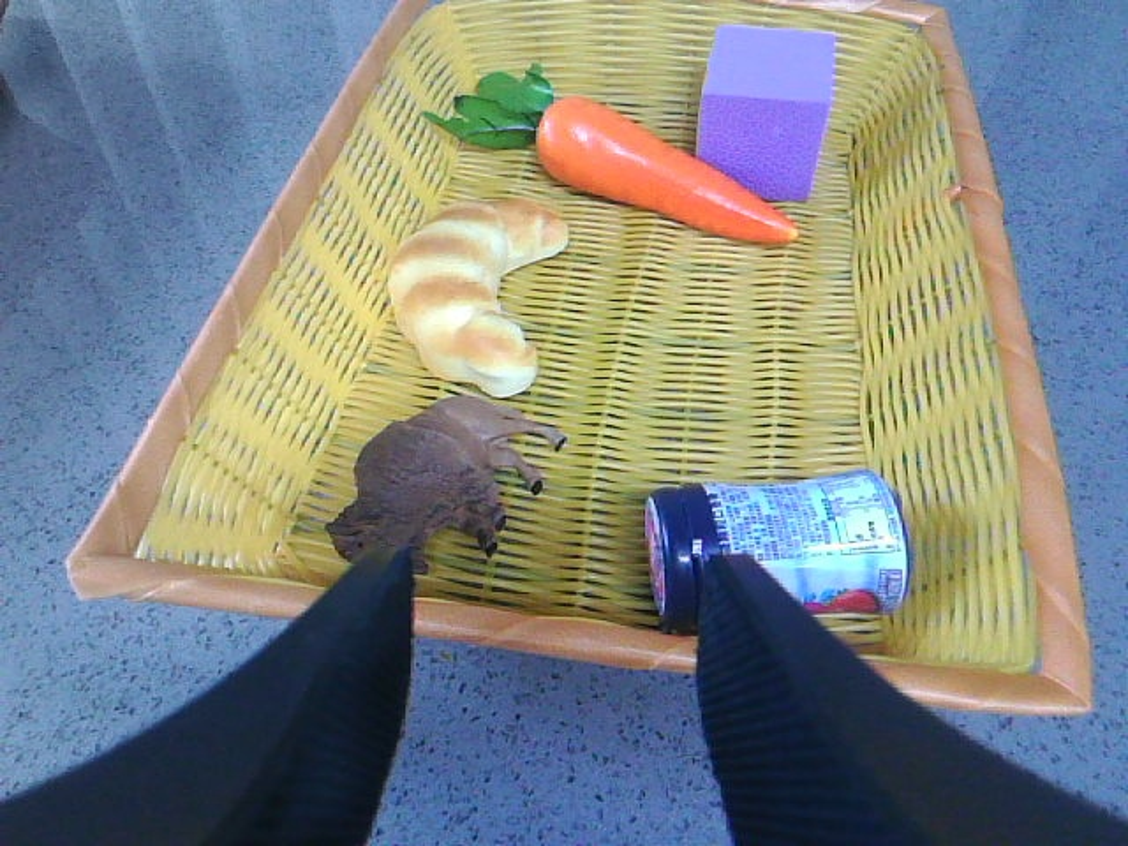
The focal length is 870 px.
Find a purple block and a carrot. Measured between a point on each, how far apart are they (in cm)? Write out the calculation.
Purple block: at (769, 78), depth: about 41.6 cm
Carrot: at (593, 148), depth: about 43.4 cm
Offset across the image: about 8.8 cm
Depth offset = 43.4 - 41.6 = 1.8 cm
Distance = sqrt(offset across the image^2 + depth offset^2) = sqrt(8.8^2 + 1.8^2) = 9.0 cm
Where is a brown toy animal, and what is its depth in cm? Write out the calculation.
Position in the image: (425, 471)
Edges: (364, 450), (504, 520)
Apparent size = sqrt((504 - 364)^2 + (520 - 450)^2) = 157 px
Real size: about 6.0 cm
Depth = focal length * real size / apparent size = 870 * 6.0 / 157 = 33.2 cm
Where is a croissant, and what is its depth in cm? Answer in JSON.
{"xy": [448, 268], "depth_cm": 36.8}
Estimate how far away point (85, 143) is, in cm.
48.7
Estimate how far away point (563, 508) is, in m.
0.339
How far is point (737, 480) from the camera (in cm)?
34.6
